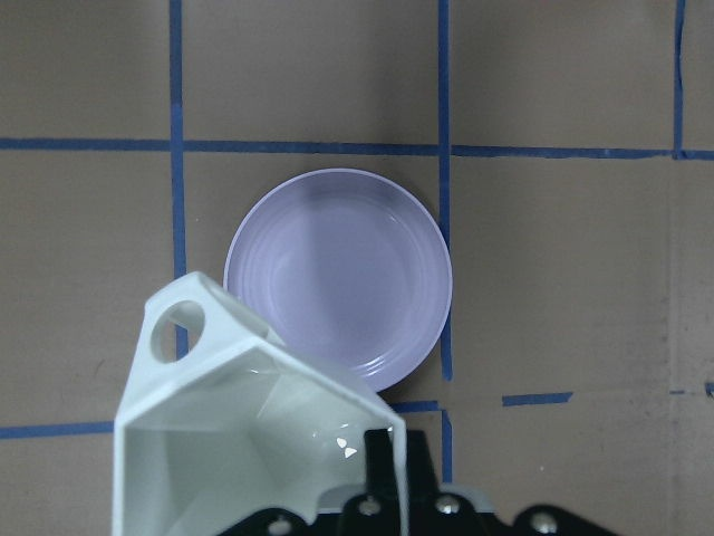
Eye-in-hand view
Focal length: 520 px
Can you tell if the point at 305,510 is more than 50 cm away from the camera? No
Depth to the point at 418,332, please. (in centimetres) A rough figure will do. Roughly 47 cm from the viewpoint.
What's the depth of the point at 442,515 in this frame? (in centimetres) A rough figure will do. I'd estimate 11 cm.
For this image, determine the depth of the point at 16,298. (in centimetres) A rough figure will do. Roughly 43 cm from the viewpoint.
